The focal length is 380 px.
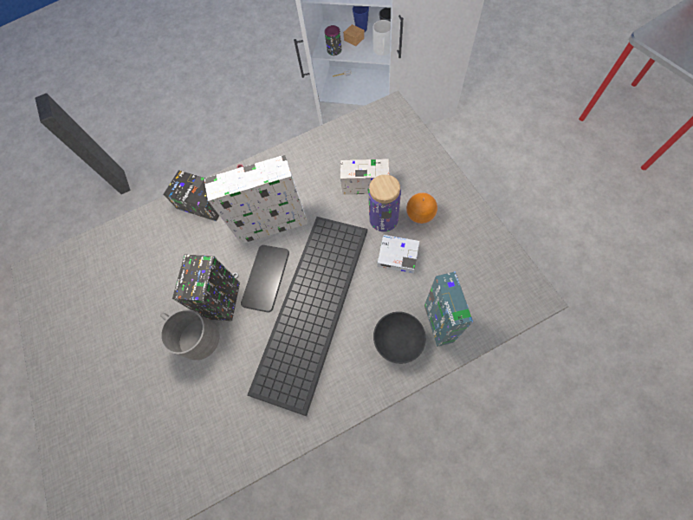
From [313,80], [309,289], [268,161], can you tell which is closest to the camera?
[268,161]

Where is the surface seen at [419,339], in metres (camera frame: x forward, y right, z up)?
(0.802, 0.153, -0.165)

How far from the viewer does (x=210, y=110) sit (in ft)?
7.181

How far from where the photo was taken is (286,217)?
89.5cm

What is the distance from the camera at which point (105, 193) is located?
6.609 ft

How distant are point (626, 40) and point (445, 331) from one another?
95.96 inches

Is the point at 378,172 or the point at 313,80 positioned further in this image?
the point at 313,80

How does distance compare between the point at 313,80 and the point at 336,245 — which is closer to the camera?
the point at 336,245

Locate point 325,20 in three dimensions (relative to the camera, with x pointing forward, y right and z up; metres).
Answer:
(1.989, -0.110, 1.238)

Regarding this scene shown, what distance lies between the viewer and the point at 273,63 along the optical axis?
2.299 metres

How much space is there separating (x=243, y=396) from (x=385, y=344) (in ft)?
1.033

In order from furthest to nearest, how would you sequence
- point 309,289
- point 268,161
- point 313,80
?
point 313,80
point 309,289
point 268,161

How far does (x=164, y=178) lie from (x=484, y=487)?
6.617 feet

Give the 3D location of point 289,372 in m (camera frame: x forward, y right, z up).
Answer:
(0.795, -0.117, -0.232)

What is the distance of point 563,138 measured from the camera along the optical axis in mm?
1935

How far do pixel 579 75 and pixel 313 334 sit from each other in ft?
7.124

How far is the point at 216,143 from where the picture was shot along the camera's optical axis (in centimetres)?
209.1

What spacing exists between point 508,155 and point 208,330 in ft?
5.595

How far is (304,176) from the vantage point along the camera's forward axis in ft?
3.295

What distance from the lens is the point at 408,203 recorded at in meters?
0.894

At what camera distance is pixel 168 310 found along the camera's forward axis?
2.908ft

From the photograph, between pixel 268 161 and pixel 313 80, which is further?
pixel 313 80

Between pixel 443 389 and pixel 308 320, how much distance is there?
0.907 m
